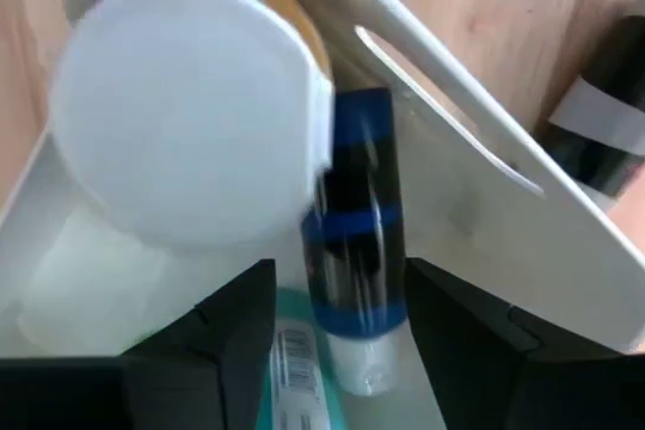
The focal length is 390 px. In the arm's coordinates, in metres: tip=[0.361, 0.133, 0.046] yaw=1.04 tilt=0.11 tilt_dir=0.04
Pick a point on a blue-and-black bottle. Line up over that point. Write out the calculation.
Blue-and-black bottle: at (350, 275)
Going straight down, the gripper lands at: (346, 263)
Offset right in the picture ≈ 0.001 m
Offset up in the picture ≈ -0.004 m
Picture right, in the arm's axes = (cos(yaw), sin(yaw)) = (cos(1.04), sin(1.04)) = (0.506, 0.862)
Picture up, in the arm's axes = (-sin(yaw), cos(yaw)) = (-0.862, 0.506)
Move = offset right * picture right + offset up * picture up = 0.001 * (0.506, 0.862) + (-0.004) * (-0.862, 0.506) = (0.004, -0.001) m
New position = tip + move = (0.361, 0.133) + (0.004, -0.001) = (0.365, 0.132) m
Distance to move = sqrt(0.004^2 + (-0.001)^2) = 0.004 m
Lined up already (within 0.02 m)? 0.004 < 0.02, so yes
